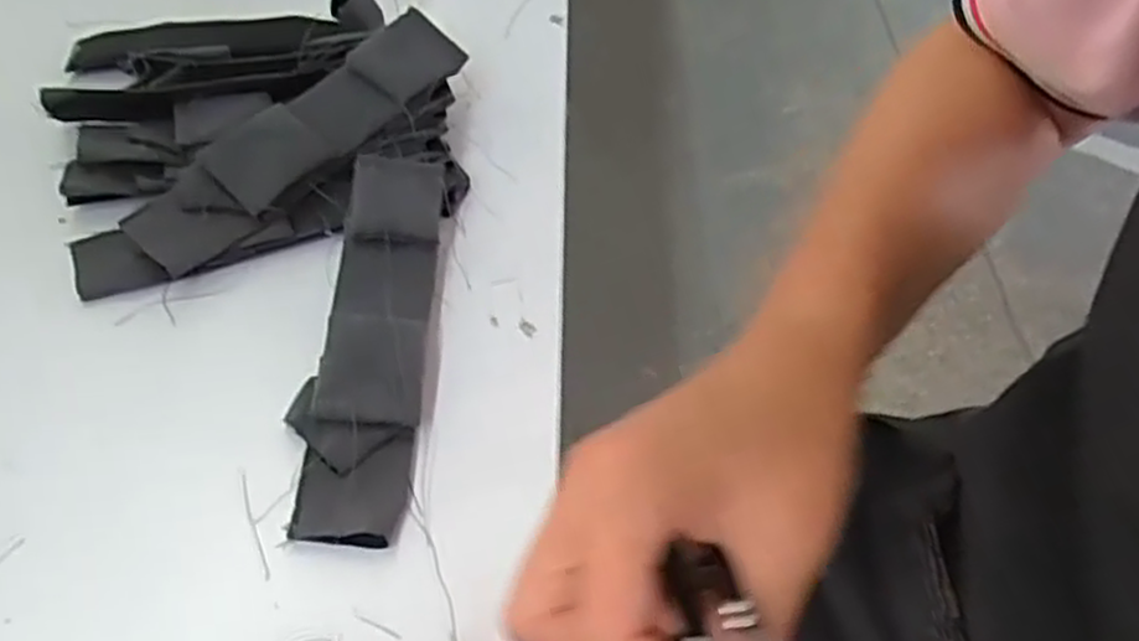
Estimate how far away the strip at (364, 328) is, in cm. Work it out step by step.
Endpoints: (384, 156), (338, 544)
Real span ≈ 17.6 cm
Apparent span = √((384 - 338)² + (544 - 156)²) = 391 px
Focal length ≈ 910 px
Distance from the camera = focal length × real span / apparent span = 910 × 17.6 / 391 = 41.0 cm
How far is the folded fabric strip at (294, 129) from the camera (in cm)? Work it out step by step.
Endpoints: (148, 256), (436, 28)
Real span ≈ 18.7 cm
Apparent span = √((436 - 148)² + (256 - 28)²) = 367 px
Distance from the camera = focal length × real span / apparent span = 910 × 18.7 / 367 = 46.4 cm
